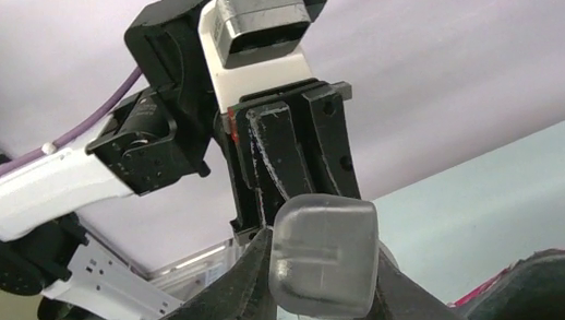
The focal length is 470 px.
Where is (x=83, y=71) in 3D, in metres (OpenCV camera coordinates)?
(-0.295, -0.131, 0.729)

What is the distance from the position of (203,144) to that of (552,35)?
2.071 ft

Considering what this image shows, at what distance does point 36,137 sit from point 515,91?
31.54 inches

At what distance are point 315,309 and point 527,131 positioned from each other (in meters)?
0.855

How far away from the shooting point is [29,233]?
494 millimetres

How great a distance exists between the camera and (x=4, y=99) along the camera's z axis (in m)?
0.752

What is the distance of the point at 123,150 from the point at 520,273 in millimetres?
299

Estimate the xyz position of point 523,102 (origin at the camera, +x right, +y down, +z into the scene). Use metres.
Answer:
(0.420, -0.101, 0.792)

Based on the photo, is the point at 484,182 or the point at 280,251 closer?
the point at 280,251

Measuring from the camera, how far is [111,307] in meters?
0.549

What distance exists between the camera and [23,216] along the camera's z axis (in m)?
0.447

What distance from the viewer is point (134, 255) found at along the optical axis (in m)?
0.991

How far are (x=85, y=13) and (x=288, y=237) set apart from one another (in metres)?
0.673

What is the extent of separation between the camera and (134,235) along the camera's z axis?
3.139ft

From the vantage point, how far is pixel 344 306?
0.320 feet

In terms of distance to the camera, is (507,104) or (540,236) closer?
(540,236)

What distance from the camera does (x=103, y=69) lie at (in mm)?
727

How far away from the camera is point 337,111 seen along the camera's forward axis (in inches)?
10.31

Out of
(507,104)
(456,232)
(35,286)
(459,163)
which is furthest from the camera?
(459,163)

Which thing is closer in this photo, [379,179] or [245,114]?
[245,114]

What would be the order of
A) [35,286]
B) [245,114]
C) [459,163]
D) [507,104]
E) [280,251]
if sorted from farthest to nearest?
[459,163]
[507,104]
[35,286]
[245,114]
[280,251]

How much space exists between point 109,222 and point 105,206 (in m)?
0.041

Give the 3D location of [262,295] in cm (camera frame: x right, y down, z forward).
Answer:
(-0.4, 2.8, 9.5)
